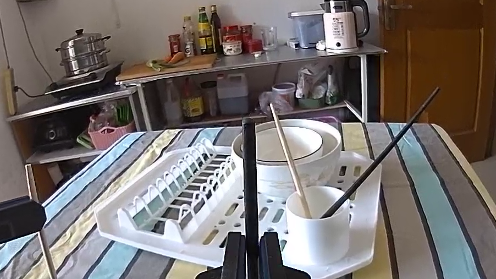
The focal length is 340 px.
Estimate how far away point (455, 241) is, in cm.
34.9
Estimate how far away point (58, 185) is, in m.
1.715
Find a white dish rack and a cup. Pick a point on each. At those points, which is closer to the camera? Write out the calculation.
White dish rack: at (182, 209), depth ≈ 47.8 cm
Cup: at (316, 241), depth ≈ 33.2 cm
Depths: 33.2 < 47.8
Answer: cup
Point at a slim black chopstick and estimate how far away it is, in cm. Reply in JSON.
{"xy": [374, 164], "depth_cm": 33.1}
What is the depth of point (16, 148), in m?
1.464
